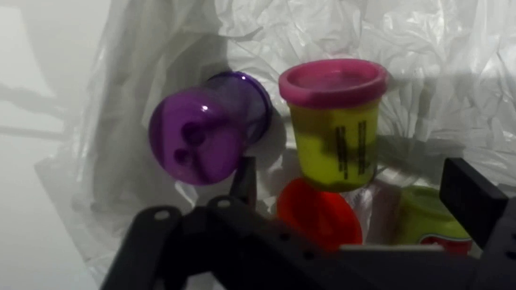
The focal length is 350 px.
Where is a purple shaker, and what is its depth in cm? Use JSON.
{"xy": [210, 118], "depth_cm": 15.0}
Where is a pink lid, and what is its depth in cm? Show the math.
Position in the image: (360, 80)
Opposite edges: (279, 85), (387, 82)
Apparent size = sqrt((387 - 279)^2 + (85 - 82)^2) = 108 px
Physical size: about 4.6 cm
Depth = focal length * physical size / apparent size = 350 * 4.6 / 108 = 14.9 cm
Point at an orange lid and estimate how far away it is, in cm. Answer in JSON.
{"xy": [315, 211], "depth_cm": 17.9}
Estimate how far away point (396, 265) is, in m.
0.09
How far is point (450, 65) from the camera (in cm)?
17.3
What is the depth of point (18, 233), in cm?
29.1
